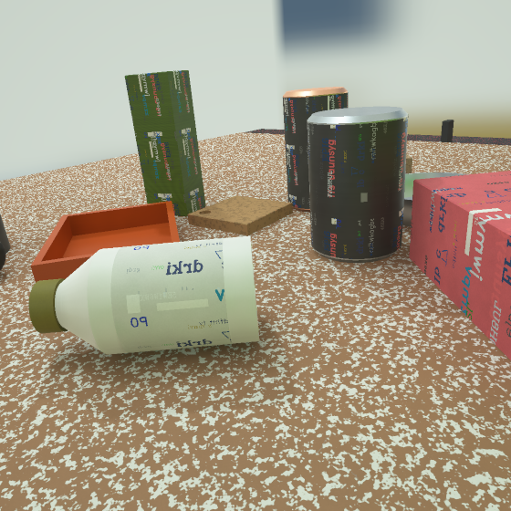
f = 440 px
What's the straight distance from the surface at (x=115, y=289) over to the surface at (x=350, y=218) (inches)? 7.1 inches.
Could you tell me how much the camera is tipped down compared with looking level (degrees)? 22°.
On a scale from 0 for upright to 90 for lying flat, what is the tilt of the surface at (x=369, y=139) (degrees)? 0°.
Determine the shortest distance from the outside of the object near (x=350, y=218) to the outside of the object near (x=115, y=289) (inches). 3.5 inches.
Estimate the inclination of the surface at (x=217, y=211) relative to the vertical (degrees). 90°.
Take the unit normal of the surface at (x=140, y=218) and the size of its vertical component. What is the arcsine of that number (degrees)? 0°.
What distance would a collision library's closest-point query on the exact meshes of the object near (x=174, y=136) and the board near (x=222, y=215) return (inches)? 0.8 inches.
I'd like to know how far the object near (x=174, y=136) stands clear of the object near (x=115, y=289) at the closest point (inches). 8.7 inches.
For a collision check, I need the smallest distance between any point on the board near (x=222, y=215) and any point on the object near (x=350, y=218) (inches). 2.6 inches.
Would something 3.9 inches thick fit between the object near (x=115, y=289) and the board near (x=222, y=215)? Yes.
